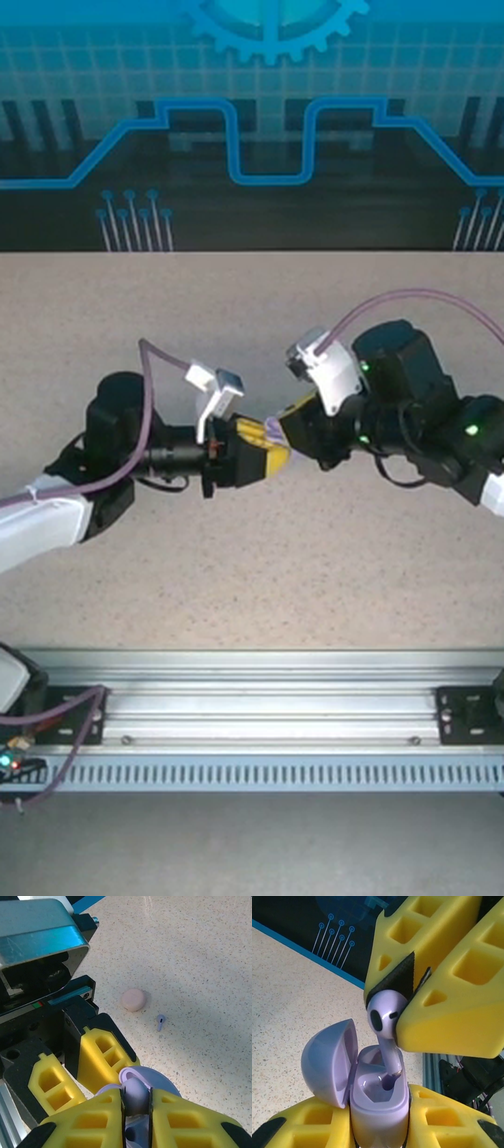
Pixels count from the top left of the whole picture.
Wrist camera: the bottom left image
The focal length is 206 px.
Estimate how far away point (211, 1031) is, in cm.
36.5
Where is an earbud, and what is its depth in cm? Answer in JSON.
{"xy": [136, 1092], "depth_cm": 8.5}
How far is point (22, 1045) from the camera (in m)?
0.108
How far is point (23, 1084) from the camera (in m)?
0.098
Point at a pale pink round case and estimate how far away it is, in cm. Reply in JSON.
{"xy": [134, 1000], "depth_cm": 40.4}
